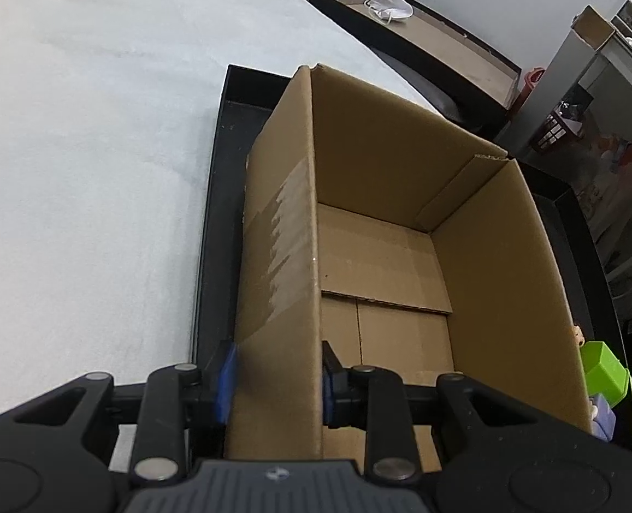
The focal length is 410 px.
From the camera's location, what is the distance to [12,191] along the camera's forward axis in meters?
0.202

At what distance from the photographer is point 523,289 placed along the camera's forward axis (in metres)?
0.211

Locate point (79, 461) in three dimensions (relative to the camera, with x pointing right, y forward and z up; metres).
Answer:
(-0.040, 0.055, -0.036)

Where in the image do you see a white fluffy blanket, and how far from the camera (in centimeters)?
(24,161), 21.6 centimeters

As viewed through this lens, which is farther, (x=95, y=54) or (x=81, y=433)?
(x=95, y=54)

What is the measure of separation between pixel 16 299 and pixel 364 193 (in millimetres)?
221

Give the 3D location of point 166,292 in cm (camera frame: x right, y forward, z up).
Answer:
(-8.2, 21.2, -2.0)

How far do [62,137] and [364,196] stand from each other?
0.707 feet

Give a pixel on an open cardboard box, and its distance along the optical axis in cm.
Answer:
(389, 238), 28.2 cm

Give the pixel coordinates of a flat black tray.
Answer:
(207, 238)

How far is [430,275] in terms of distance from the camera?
0.279 m

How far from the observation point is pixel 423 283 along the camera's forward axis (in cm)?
27.2

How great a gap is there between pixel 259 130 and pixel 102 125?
4.86 inches

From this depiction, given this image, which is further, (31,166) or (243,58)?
(243,58)

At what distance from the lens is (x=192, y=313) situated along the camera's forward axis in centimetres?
21.1

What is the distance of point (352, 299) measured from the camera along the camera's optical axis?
0.247 meters

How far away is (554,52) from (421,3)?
0.358 m

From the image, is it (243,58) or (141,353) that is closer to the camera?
(141,353)

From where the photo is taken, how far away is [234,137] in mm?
296

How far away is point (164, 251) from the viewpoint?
0.739 ft
